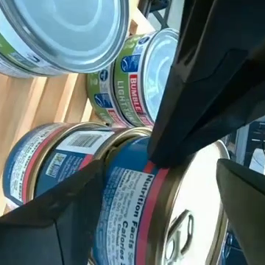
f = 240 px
To center on the like-labelled can located at (43, 166), the arm must translate left.
The axial distance from the jaws to the like-labelled can located at (43, 166) is 2.4 cm.
